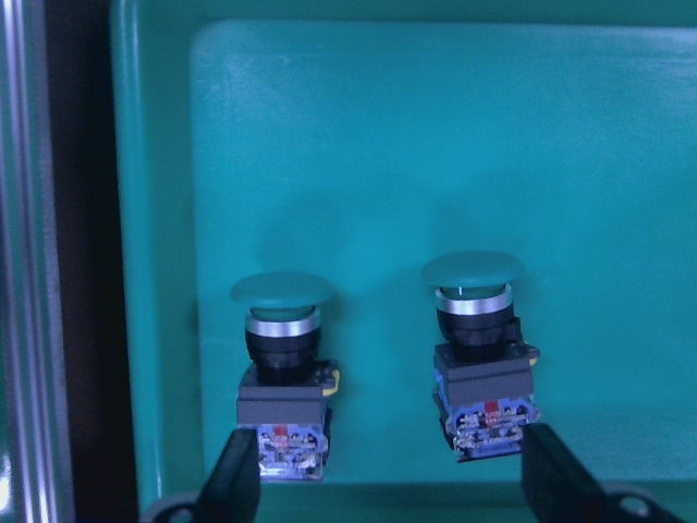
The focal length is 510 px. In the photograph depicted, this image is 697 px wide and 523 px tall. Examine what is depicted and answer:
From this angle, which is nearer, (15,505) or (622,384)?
(15,505)

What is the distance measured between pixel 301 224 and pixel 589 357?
13.6cm

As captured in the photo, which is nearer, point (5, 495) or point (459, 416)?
point (5, 495)

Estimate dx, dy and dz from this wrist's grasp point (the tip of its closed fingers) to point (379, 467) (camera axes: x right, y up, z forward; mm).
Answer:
(1, -34, 65)

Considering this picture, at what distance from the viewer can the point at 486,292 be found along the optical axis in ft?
0.625

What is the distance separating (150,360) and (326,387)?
6.8cm

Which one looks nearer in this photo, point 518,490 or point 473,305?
point 473,305

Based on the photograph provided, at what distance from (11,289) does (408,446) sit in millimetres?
163

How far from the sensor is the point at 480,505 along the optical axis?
227 mm

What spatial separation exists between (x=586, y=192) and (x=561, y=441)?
4.48 inches

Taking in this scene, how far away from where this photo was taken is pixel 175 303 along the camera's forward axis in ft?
0.668

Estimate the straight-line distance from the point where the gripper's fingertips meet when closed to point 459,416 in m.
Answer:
0.046

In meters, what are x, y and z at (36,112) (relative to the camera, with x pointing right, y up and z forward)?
(-0.097, 0.046, 0.155)

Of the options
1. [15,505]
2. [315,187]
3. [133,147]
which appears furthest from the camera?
[315,187]

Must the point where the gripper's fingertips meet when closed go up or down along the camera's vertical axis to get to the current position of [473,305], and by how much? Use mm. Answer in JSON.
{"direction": "up", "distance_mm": 41}

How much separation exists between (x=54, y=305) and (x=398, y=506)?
6.44 inches

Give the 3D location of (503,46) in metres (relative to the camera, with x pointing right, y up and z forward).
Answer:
(0.060, 0.085, 0.200)

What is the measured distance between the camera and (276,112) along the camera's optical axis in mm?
204

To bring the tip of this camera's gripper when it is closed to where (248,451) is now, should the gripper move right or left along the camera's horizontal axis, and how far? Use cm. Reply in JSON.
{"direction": "left", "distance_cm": 4.0}

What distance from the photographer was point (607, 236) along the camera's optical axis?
211 mm

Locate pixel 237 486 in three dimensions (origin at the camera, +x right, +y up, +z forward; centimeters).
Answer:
(-2.9, -5.8, 13.1)

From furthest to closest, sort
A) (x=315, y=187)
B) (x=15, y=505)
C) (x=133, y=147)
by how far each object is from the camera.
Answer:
(x=315, y=187) → (x=133, y=147) → (x=15, y=505)

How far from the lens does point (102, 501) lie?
21.3 cm

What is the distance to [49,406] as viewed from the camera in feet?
0.546

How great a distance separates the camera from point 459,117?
0.204 m

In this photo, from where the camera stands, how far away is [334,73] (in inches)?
7.94

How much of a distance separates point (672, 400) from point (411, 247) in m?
0.134
